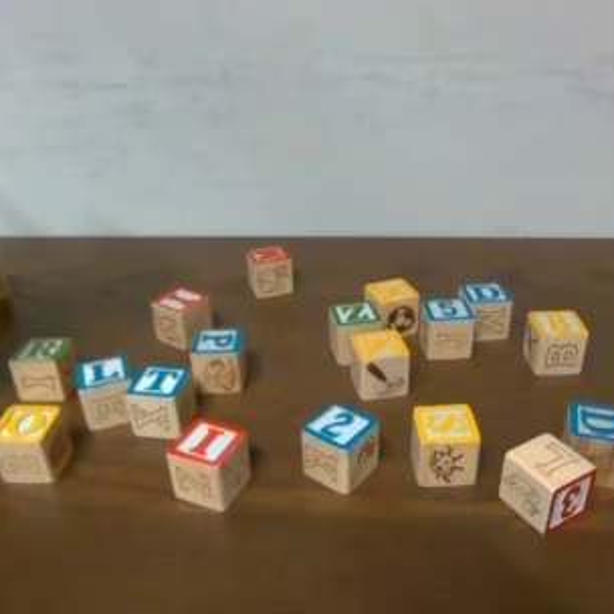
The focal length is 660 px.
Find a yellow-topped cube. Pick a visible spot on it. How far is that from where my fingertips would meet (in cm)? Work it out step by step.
Where the fingertips would meet: at (313, 585), depth ≈ 9.5 cm
Yellow-topped cube: at (445, 427), depth ≈ 32.8 cm
Ahead = object depth - fingertip depth = 32.8 - 9.5 = 23.3 cm
Right of the fingertips ≈ 6.5 cm
Down from the fingertips ≈ 0.6 cm
Distance = √(ahead² + right² + down²) = √(23.3² + 6.5² + 0.6²) = 24.2 cm
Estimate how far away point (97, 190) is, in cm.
61.9
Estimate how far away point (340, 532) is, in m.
0.313
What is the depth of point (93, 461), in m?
0.363
